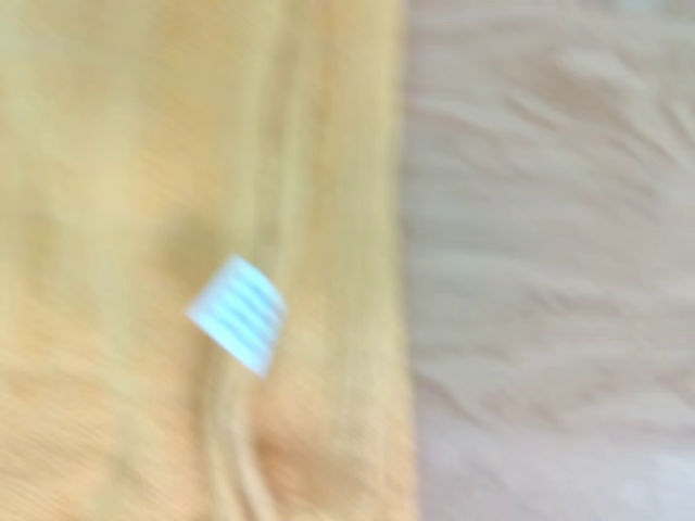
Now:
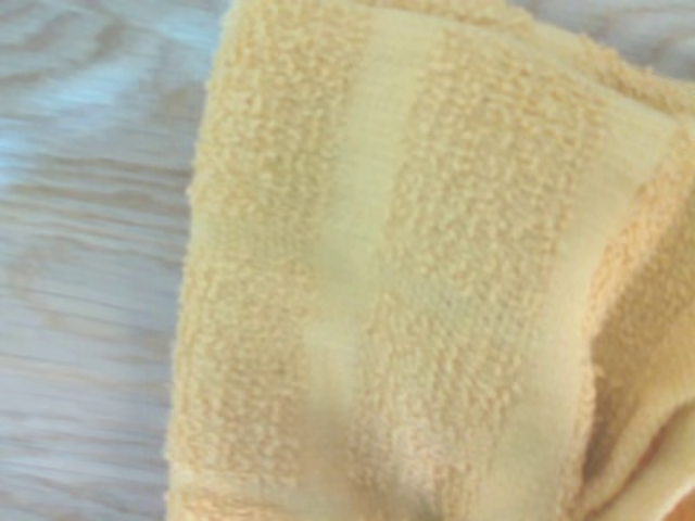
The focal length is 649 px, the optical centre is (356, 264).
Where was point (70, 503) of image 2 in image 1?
out of view
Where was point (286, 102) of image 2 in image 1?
out of view
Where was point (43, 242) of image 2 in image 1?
out of view
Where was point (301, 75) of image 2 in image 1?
out of view
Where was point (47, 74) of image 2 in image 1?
out of view
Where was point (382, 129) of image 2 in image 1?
out of view
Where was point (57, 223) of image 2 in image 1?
out of view
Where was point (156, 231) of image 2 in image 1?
out of view
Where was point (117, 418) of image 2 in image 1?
out of view
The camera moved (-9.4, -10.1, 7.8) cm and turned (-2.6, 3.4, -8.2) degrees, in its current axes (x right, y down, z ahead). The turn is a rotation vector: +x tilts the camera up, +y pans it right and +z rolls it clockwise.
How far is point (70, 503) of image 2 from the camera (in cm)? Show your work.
Same point in image 1: out of view, so can't triangulate
Depth ~ 14.7 cm
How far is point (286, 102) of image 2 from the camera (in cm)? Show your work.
Same point in image 1: out of view, so can't triangulate
Depth ~ 14.2 cm
